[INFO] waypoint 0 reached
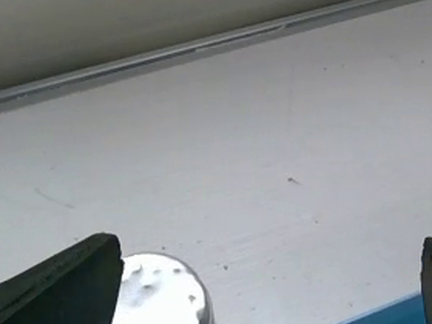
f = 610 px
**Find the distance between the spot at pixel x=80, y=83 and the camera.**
586 millimeters

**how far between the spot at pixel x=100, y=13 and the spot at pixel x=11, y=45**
87 millimeters

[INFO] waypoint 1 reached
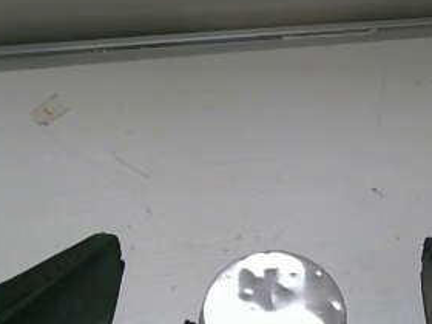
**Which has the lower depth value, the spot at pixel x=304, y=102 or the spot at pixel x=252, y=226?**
the spot at pixel x=252, y=226

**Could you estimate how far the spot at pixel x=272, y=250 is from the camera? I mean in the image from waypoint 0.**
441 millimeters

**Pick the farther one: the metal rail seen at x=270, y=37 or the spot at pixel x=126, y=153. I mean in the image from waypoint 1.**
the metal rail seen at x=270, y=37

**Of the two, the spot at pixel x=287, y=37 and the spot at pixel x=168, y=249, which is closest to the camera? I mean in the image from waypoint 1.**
the spot at pixel x=168, y=249

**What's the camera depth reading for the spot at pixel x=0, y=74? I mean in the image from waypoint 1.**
527 millimeters

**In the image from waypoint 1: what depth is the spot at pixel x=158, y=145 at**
480 millimeters

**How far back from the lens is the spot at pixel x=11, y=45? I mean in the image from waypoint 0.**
588 millimeters

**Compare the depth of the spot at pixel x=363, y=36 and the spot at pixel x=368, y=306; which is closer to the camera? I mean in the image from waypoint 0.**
the spot at pixel x=368, y=306

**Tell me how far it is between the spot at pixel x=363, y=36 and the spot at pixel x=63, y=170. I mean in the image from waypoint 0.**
305 millimeters

